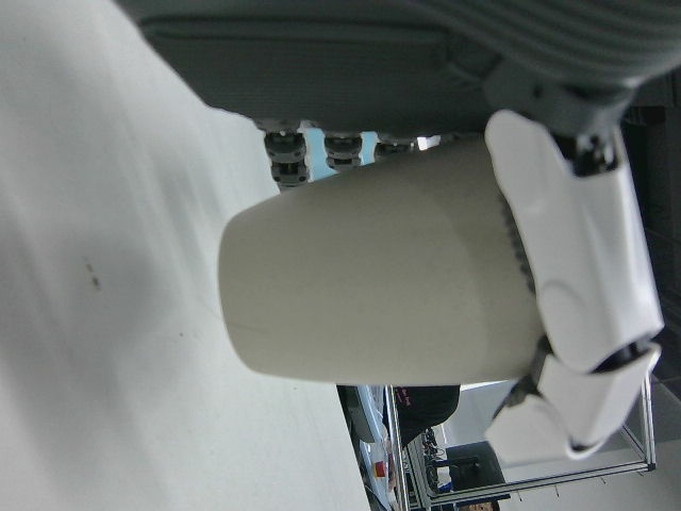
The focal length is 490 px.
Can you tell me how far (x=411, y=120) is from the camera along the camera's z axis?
95 millimetres

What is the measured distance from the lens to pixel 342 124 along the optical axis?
0.10m

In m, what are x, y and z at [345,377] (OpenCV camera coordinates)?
(0.001, 0.032, 0.126)

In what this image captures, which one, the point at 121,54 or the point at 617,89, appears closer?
the point at 617,89

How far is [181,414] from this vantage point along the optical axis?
211 millimetres

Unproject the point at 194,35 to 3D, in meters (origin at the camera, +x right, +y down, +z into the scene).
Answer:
(-0.023, -0.034, 0.078)

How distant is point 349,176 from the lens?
125 millimetres

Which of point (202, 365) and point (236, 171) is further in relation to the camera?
point (236, 171)

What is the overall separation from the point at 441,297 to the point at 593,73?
5.4cm

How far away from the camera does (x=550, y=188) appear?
0.246ft

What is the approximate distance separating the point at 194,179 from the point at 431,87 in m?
0.22

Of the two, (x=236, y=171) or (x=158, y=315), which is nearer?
(x=158, y=315)

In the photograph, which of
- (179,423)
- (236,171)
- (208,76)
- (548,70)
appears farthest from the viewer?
(236,171)

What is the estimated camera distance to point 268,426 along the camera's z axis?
30.7cm

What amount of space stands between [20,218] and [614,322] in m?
0.16

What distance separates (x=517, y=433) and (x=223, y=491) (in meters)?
0.18

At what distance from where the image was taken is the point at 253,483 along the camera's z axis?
10.55 inches

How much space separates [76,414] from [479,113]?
14.5cm

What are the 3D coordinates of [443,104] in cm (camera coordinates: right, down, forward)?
(1.8, -2.7, 8.8)

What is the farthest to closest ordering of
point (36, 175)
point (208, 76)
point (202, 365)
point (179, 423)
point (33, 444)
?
point (202, 365)
point (179, 423)
point (36, 175)
point (33, 444)
point (208, 76)

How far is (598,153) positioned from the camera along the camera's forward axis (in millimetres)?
72

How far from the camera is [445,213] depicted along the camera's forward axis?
10.5 cm

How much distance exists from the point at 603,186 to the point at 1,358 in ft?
0.48
